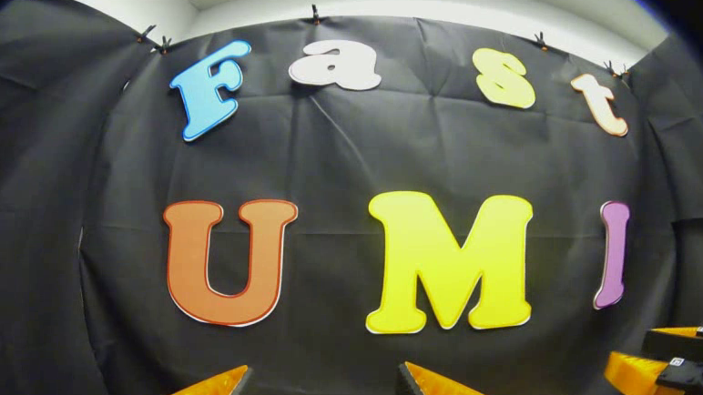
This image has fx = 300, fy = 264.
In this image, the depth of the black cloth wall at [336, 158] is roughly 53 centimeters.
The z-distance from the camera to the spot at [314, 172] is 53 centimeters.
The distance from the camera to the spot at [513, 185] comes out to 52 centimeters.
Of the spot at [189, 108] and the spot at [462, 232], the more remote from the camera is the spot at [189, 108].
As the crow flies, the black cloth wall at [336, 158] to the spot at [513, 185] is 35 centimeters.
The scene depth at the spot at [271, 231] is 50 centimeters.
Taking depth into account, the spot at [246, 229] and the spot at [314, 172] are 17 centimeters apart.
